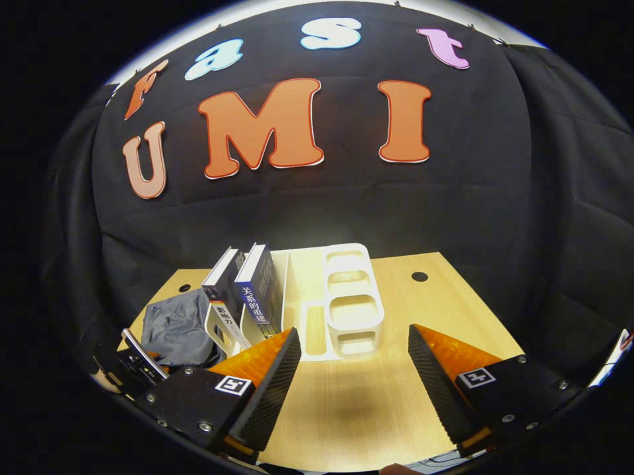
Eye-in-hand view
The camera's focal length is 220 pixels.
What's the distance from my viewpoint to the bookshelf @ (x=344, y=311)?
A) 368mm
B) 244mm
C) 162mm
A
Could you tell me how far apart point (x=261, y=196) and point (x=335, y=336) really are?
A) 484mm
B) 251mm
A
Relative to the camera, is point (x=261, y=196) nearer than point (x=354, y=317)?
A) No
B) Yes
A
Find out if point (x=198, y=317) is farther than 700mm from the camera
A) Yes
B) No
B
